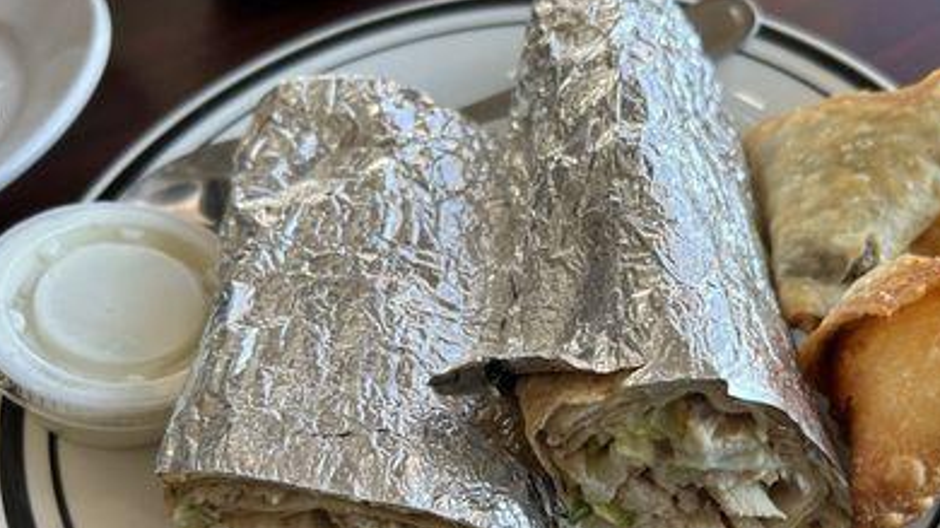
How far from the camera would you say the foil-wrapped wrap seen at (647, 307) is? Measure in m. About 0.361 meters
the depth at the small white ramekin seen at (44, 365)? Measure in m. About 0.397 meters
